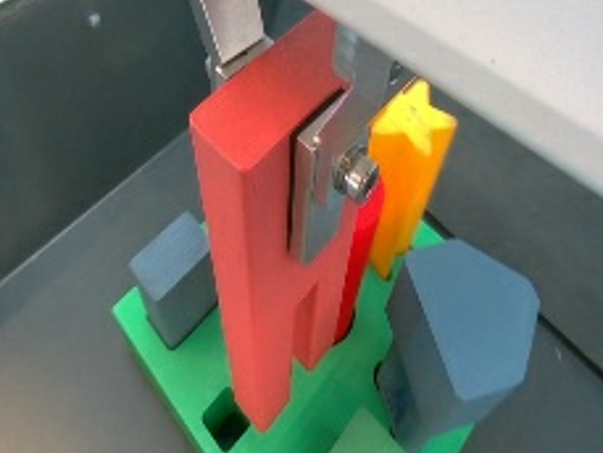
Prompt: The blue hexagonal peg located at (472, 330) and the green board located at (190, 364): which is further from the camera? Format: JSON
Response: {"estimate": "green board"}

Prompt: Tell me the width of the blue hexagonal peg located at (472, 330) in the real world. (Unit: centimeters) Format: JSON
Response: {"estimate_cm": 6.3}

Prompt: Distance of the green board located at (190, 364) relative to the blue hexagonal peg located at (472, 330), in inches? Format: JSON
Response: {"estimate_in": 7.2}

